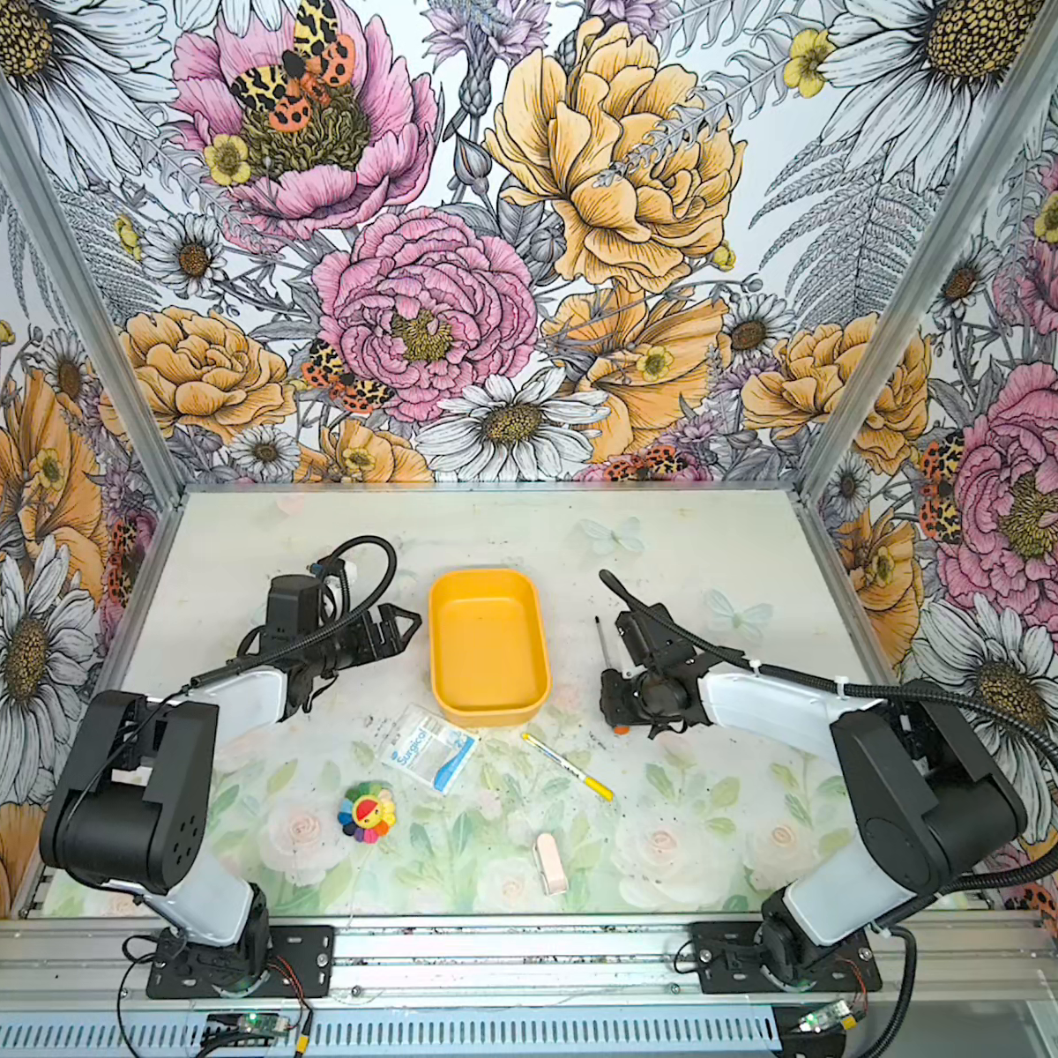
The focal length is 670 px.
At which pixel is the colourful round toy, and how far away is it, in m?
(368, 811), 0.849 m
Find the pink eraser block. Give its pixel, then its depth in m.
(555, 875), 0.791 m
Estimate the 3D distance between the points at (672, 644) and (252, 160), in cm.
79.1
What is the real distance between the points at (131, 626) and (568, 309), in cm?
86.2
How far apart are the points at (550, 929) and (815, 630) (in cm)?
61.0
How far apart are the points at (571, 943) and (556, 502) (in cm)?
71.3
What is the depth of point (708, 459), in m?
1.248
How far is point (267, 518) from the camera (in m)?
1.207
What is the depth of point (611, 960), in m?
0.771
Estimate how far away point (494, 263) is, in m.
0.959
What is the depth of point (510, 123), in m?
0.824
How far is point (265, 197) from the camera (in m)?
0.887
